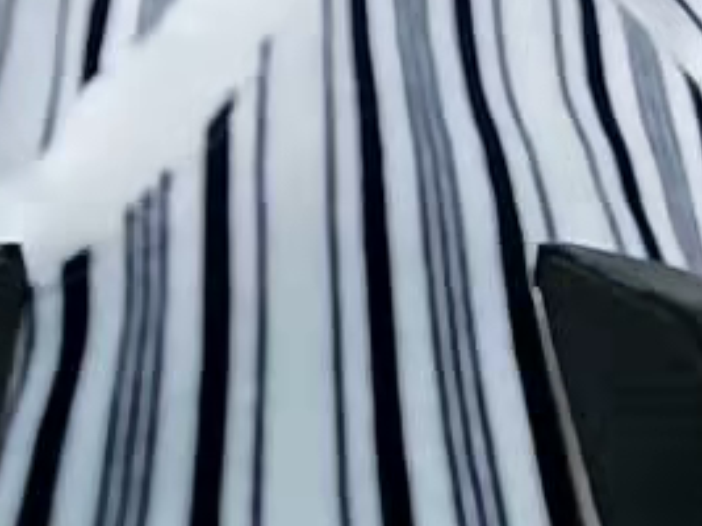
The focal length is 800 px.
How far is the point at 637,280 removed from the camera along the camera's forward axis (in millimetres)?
88

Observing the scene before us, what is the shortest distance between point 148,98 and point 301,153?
0.085 feet

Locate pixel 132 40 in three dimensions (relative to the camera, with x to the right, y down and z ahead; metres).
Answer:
(-0.036, -0.037, 0.126)

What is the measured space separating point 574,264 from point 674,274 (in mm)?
10

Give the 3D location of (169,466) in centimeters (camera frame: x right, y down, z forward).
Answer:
(-2.3, 2.6, 10.1)

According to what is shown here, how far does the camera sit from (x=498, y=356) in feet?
0.405

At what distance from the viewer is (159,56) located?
126 mm

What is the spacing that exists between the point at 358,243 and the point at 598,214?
0.049m

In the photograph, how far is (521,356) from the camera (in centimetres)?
12.5

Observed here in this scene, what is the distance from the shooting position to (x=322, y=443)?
4.31 inches

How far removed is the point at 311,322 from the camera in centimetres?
11.5

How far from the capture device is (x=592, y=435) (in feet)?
0.308

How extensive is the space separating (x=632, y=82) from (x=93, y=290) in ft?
0.397

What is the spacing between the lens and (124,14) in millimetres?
127

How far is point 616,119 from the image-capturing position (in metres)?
0.165

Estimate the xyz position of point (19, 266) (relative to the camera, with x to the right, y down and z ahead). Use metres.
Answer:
(-0.038, 0.001, 0.088)
